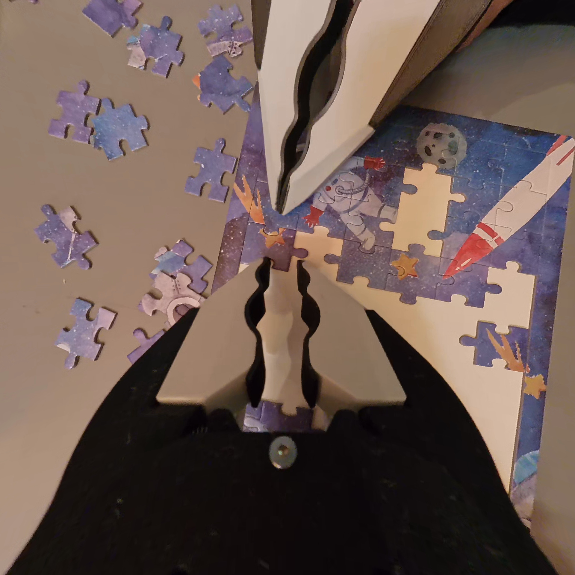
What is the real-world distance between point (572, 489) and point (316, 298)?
206 mm

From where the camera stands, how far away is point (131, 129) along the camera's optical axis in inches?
6.27

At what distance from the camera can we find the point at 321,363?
0.074 meters

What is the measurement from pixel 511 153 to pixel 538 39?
3.32 inches

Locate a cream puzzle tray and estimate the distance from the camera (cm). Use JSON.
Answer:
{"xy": [428, 341], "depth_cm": 15.3}

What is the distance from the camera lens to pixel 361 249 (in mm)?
156

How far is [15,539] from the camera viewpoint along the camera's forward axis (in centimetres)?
14.3

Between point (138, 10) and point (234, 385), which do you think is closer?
point (234, 385)

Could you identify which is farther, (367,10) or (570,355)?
(570,355)

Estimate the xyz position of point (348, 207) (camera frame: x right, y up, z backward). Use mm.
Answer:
(40, 52, -158)

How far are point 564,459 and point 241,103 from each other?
1.002 feet

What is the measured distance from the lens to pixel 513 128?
16.2 cm

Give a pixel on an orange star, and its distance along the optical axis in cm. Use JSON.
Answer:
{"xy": [273, 242], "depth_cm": 15.6}

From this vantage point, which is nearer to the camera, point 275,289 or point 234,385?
point 234,385

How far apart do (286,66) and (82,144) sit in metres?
0.146

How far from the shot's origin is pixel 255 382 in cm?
7.1

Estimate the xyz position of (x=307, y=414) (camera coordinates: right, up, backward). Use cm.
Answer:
(1.2, -7.8, -14.9)

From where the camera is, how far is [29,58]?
0.533ft

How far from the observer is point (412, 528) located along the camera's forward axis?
0.134ft
